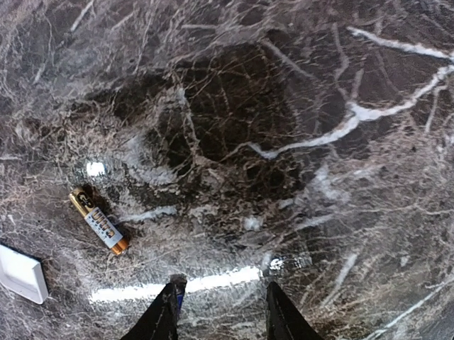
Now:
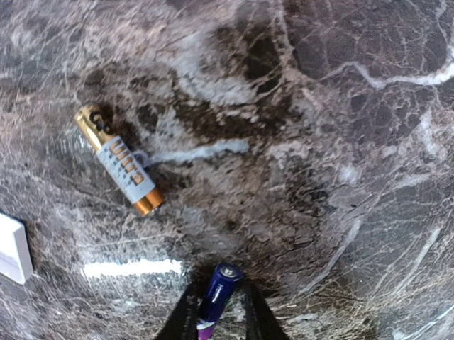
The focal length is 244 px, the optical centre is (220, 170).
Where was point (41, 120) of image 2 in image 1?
[46, 193]
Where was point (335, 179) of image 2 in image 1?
[241, 227]
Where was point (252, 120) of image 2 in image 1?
[176, 193]
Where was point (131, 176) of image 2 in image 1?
[107, 232]
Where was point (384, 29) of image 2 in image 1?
[275, 108]
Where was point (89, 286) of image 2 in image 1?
[89, 303]
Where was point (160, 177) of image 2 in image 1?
[126, 230]
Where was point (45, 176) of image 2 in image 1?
[53, 229]
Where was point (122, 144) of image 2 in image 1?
[99, 212]
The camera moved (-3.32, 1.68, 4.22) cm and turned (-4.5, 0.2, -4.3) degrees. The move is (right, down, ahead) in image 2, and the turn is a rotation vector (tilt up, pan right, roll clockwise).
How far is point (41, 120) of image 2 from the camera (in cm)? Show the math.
Match in image 1: (46, 193)
Lens distortion: too large to triangulate
Depth by eye ≈ 8.1 cm
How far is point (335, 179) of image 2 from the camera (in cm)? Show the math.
Match in image 1: (241, 227)
Lens distortion: too large to triangulate
Depth by eye ≈ 8.1 cm
